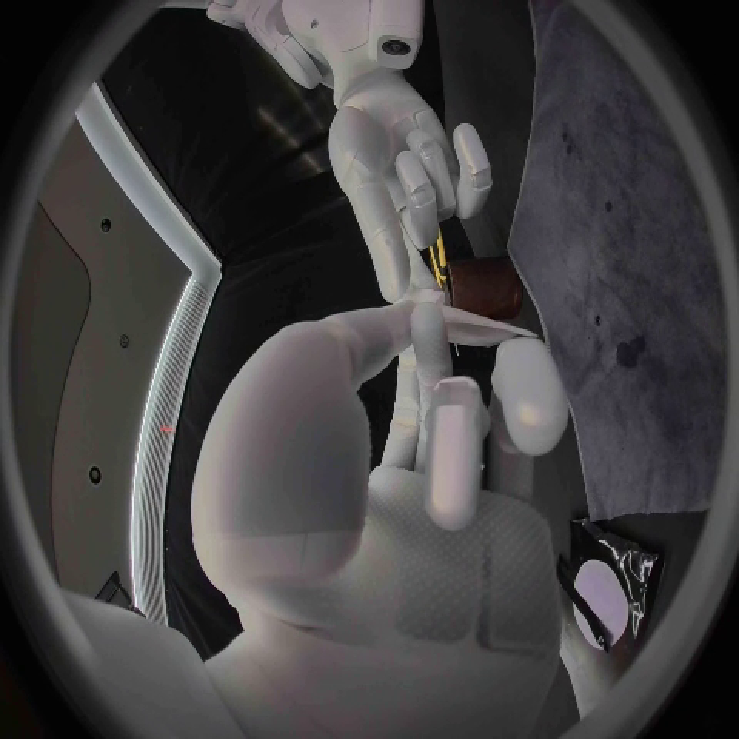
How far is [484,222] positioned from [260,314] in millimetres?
1081

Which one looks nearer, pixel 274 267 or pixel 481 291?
pixel 481 291

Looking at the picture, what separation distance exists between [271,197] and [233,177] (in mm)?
269

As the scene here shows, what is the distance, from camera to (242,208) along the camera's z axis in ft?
3.36

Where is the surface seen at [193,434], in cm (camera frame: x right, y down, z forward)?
(-105.5, 31.4, 93.4)

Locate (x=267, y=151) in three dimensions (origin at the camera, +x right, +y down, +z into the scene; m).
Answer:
(-0.565, -0.937, 0.801)

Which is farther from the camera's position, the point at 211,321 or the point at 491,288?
the point at 211,321

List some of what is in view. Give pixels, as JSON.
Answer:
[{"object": "shiny dark packet", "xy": [608, 582]}]

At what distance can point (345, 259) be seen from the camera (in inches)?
38.41

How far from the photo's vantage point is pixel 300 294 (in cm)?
98.9

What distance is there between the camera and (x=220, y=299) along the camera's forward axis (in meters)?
1.21

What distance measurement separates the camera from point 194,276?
3.655 feet

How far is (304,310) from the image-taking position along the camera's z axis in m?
0.95

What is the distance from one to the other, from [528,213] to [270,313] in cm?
111.0

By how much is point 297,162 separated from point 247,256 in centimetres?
66.2

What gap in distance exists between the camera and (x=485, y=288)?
0.864 ft

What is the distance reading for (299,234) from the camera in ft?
3.68
